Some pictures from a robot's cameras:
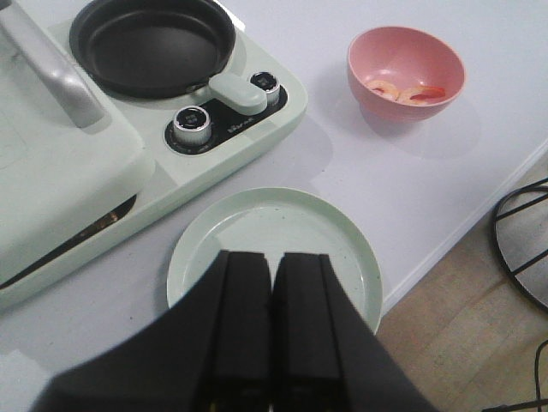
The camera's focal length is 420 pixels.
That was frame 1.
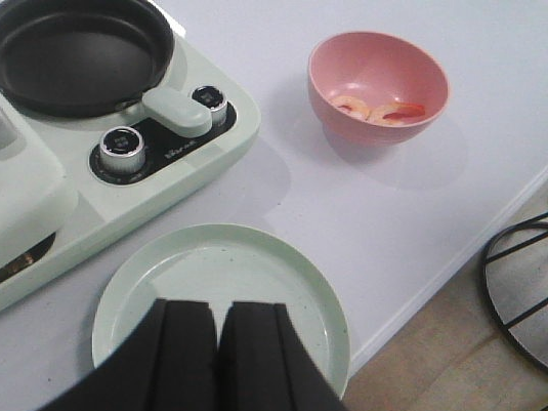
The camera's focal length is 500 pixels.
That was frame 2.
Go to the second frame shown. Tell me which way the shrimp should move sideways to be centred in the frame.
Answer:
Left.
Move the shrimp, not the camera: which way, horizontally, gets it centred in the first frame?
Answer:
Left.
